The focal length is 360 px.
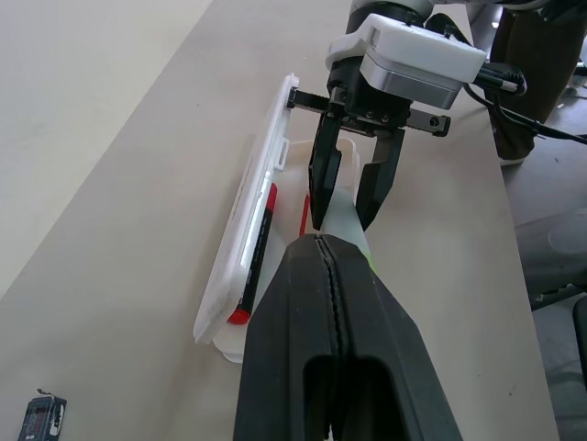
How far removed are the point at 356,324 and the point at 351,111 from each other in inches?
7.05

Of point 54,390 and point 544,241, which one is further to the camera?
point 544,241

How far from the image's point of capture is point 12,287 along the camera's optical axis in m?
0.306

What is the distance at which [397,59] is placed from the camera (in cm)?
15.3

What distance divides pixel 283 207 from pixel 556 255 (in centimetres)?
33.9

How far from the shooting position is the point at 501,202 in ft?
1.016

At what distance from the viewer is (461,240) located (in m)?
0.285

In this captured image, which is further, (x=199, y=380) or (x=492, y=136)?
(x=492, y=136)

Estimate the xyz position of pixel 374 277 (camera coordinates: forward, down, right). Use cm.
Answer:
(7.2, 1.1, 1.6)

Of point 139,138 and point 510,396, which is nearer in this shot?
point 510,396

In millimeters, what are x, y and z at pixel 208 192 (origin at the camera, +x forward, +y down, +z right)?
(351, -27, -81)

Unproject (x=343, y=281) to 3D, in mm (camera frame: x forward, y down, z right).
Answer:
(69, 12, 10)

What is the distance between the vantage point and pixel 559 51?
88.4 centimetres

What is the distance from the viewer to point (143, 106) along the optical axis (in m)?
0.456

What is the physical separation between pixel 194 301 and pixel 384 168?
0.171m

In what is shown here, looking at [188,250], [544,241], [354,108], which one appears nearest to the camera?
[354,108]

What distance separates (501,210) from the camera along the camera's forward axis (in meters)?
0.304

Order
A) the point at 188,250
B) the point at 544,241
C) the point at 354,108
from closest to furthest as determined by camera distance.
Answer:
the point at 354,108 → the point at 188,250 → the point at 544,241

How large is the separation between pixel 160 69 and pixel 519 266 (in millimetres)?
500

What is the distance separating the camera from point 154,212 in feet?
1.126

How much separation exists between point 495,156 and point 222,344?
0.305 metres

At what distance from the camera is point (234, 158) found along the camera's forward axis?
0.377 meters
